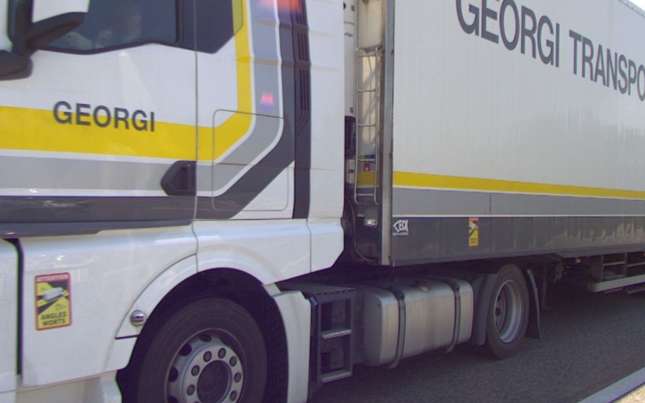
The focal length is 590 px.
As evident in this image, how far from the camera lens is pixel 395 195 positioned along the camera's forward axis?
4.77 meters

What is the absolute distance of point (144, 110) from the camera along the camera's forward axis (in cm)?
302

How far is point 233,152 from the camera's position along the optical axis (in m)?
3.44

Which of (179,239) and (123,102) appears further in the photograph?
(179,239)

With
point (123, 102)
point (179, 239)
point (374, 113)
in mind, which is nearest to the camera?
point (123, 102)

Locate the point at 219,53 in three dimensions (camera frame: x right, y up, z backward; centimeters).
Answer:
(-61, 84, -344)

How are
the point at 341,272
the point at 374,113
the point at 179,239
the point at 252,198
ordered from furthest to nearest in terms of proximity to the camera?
the point at 341,272, the point at 374,113, the point at 252,198, the point at 179,239

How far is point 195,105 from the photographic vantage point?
3.26 meters

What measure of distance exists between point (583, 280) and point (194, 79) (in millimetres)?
6912

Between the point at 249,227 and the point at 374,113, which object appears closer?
the point at 249,227

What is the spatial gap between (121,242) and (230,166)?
2.63 feet

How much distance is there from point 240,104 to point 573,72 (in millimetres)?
4697

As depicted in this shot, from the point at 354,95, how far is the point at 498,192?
195cm

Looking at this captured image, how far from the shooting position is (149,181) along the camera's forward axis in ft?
9.90

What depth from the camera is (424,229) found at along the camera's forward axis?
466 cm

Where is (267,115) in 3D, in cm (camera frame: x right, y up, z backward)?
(-35, 52, -367)

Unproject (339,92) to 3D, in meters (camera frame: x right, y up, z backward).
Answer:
(0.11, 0.73, -4.13)

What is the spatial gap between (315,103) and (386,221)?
4.33ft

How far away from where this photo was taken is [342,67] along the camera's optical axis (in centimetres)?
412

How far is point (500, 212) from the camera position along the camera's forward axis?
220 inches

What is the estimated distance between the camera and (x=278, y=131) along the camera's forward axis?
12.2 ft

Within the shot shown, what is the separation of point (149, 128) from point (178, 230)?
569mm

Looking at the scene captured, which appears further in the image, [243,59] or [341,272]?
[341,272]
